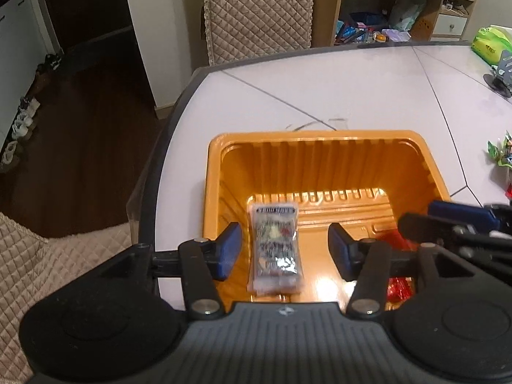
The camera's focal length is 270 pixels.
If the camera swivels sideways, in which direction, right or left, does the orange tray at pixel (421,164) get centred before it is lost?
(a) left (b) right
(b) right
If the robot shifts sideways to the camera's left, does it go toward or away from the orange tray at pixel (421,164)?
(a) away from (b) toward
(a) away from
